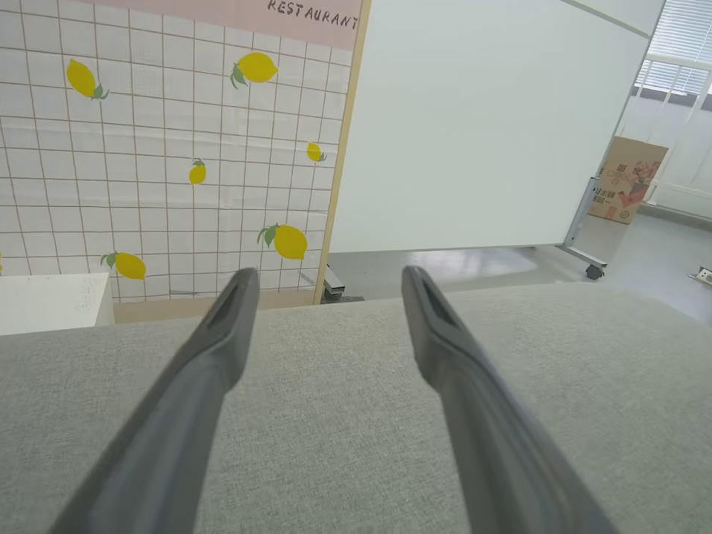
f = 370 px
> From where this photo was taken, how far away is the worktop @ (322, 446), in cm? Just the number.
19.8
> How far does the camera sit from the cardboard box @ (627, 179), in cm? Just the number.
221.7
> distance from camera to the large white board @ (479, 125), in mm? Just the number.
1138
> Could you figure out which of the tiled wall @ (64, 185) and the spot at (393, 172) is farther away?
spot at (393, 172)
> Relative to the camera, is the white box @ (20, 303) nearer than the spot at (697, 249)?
Yes
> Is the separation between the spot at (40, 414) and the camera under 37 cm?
Yes
